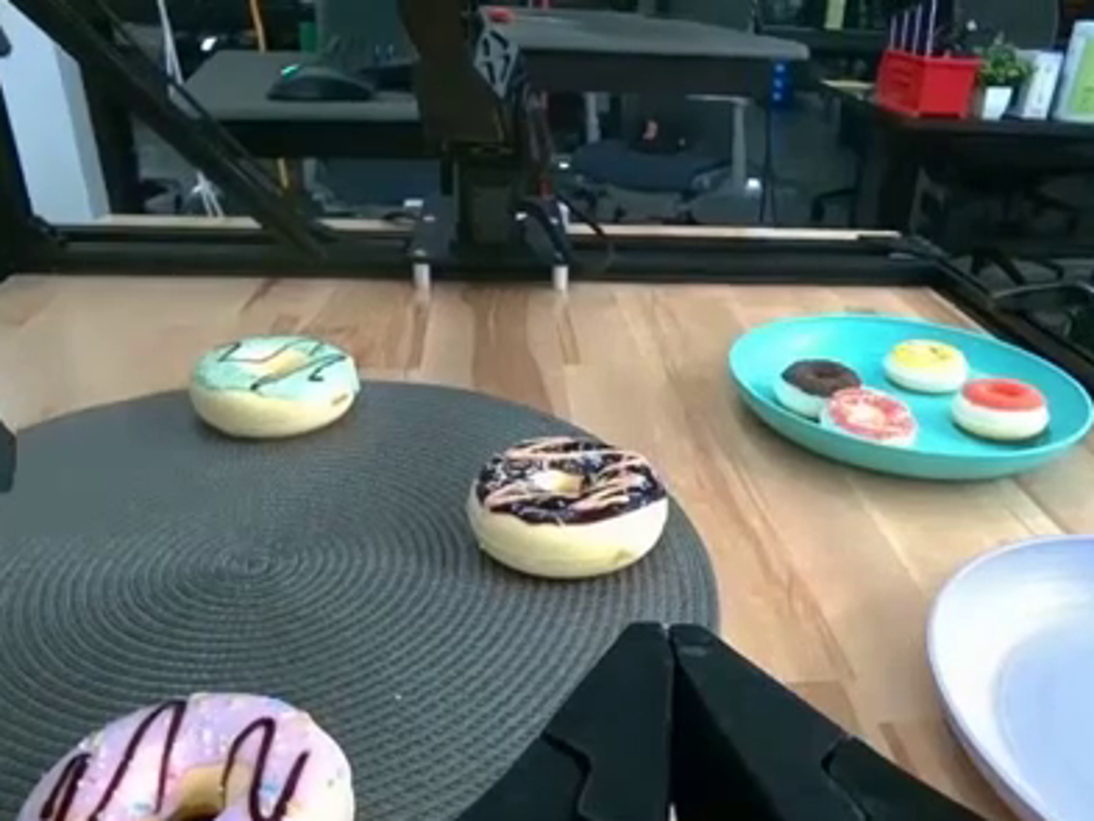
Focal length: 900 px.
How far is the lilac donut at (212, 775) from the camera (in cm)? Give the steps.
Physical size ≈ 8.1 cm
Opposite edges: (36, 786), (350, 766)
Apparent size = sqrt((350 - 36)^2 + (786 - 766)^2) = 315 px
Depth = focal length * physical size / apparent size = 900 * 8.1 / 315 = 23.1 cm
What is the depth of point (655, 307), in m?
0.698
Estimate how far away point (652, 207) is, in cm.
308.0
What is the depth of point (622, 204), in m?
3.067
